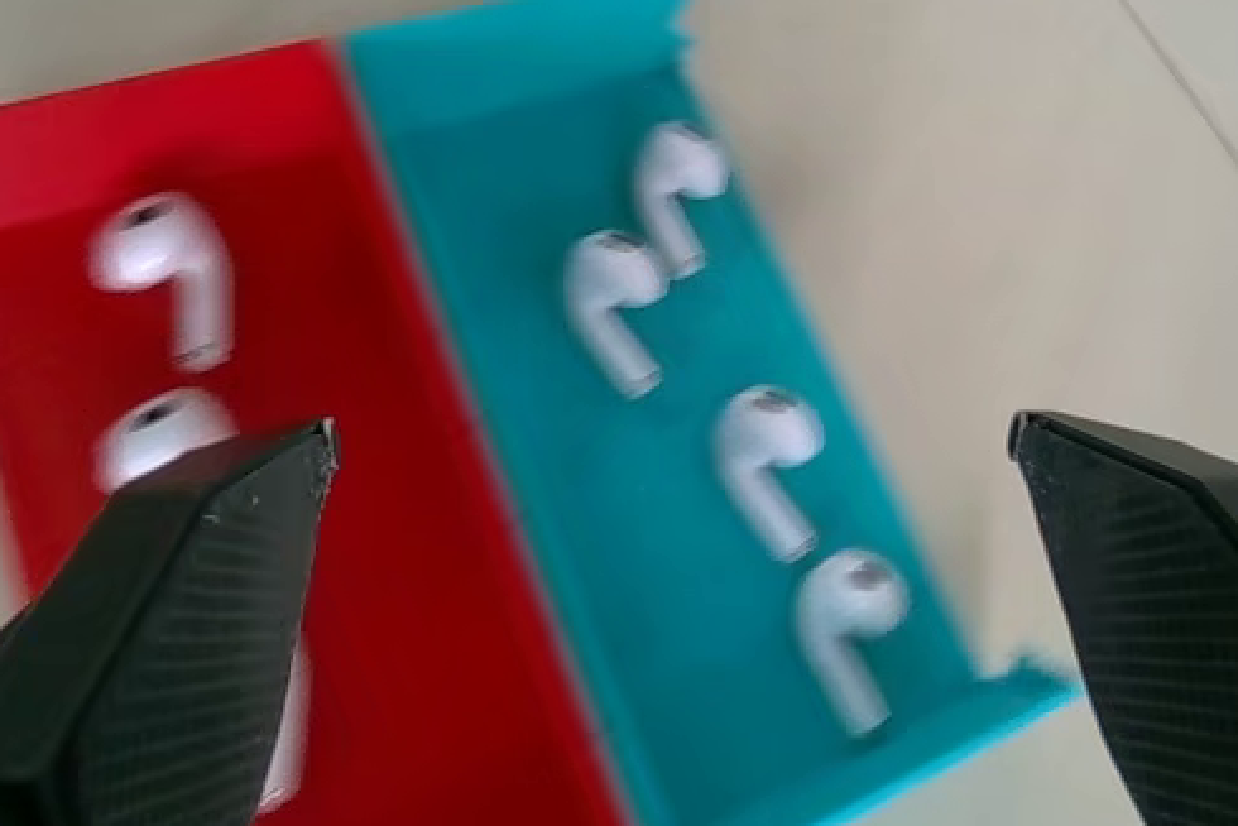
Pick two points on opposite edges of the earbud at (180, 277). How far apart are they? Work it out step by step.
Physical span: about 3.5 cm
Edge pixels: (116, 214), (231, 328)
Span in the image = sqrt((231 - 116)^2 + (328 - 214)^2) = 162 px
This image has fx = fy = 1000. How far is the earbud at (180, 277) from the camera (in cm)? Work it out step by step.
Depth = focal length * physical span / span in the image = 1000 * 3.5 / 162 = 21.6 cm
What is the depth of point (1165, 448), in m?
0.082
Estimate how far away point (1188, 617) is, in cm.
7.3
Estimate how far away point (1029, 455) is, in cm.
10.2
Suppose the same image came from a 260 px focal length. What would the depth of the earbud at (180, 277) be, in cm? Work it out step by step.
Depth = focal length * physical span / span in the image = 260 * 3.5 / 162 = 5.6 cm
